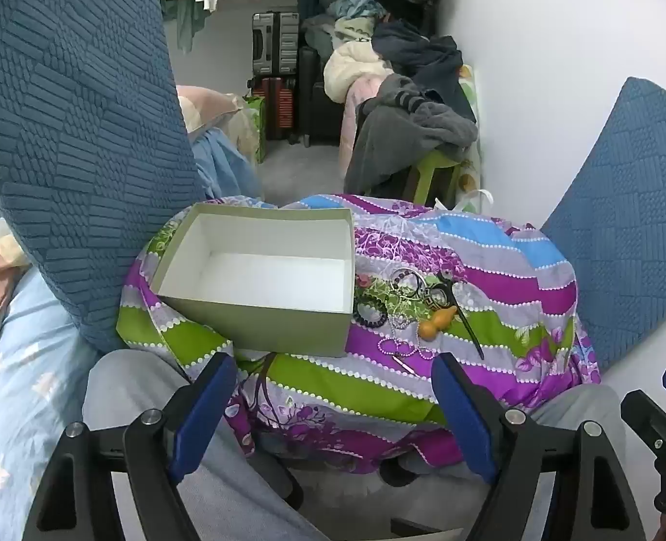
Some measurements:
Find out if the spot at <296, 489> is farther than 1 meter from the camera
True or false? False.
